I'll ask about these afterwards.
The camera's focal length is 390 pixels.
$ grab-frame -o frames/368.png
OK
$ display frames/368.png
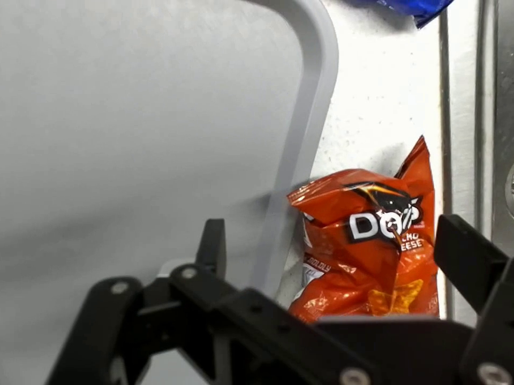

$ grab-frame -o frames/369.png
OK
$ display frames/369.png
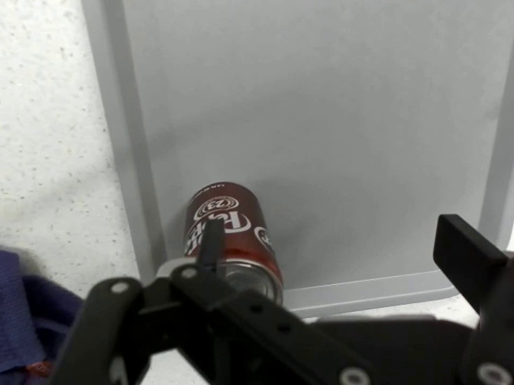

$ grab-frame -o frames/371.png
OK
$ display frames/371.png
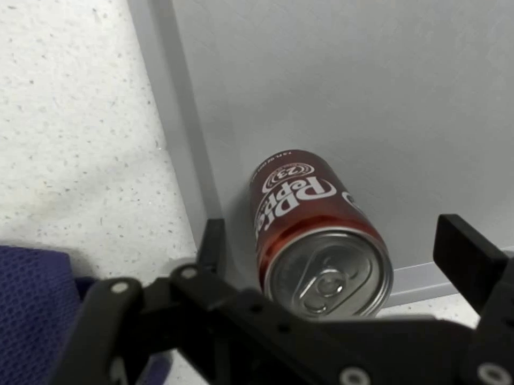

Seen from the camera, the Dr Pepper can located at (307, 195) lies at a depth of 178 millimetres.
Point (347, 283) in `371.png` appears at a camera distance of 161 millimetres.
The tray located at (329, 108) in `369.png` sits 279 millimetres from the camera.
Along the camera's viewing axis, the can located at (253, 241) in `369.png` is 218 millimetres out.
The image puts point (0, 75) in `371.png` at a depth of 221 millimetres.
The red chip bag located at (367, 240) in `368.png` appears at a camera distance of 249 millimetres.
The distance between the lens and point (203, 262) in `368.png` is 125 millimetres.
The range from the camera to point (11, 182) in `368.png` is 260 millimetres.
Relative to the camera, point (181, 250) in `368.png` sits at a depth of 294 millimetres.
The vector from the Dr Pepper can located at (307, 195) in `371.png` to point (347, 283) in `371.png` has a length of 42 millimetres.
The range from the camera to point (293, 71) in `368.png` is 269 millimetres.
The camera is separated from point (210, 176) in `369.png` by 289 millimetres.
